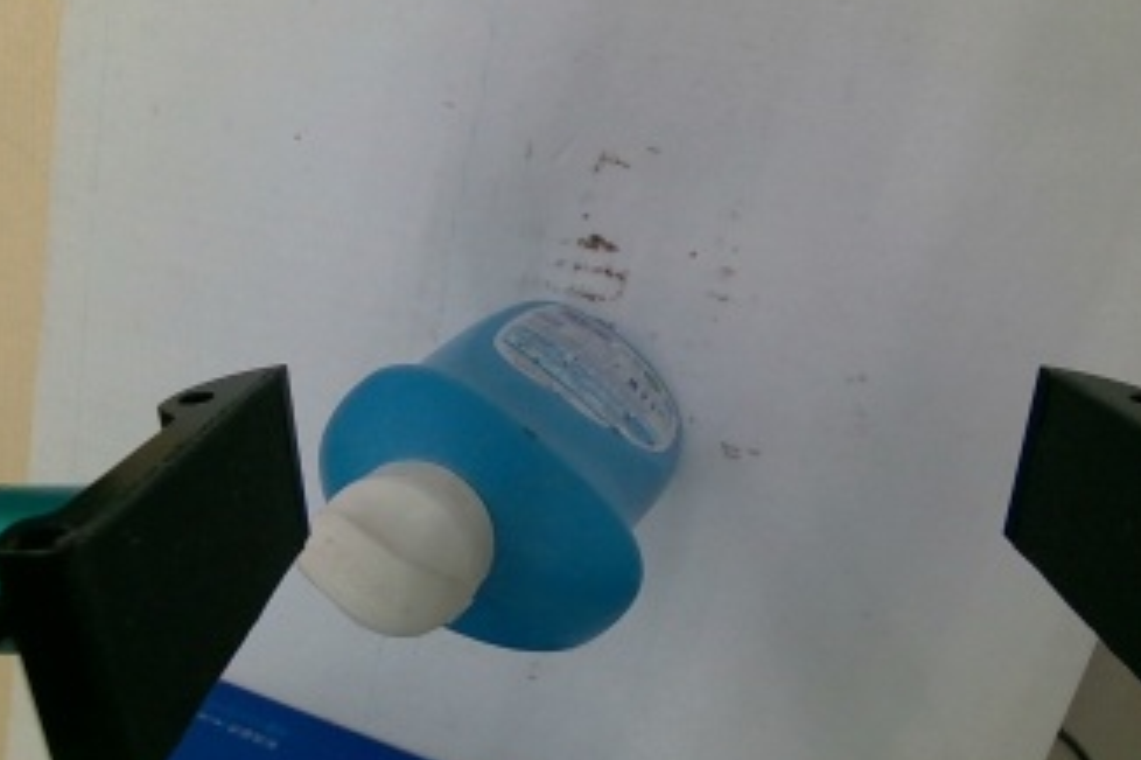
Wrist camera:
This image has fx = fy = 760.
Along the viewing direction, how far away is the white cap?
A) 7 cm
B) 14 cm
B)
Give your best guess for how wide the white cap is.
A) 5 cm
B) 7 cm
C) 10 cm
D) 3 cm
D)
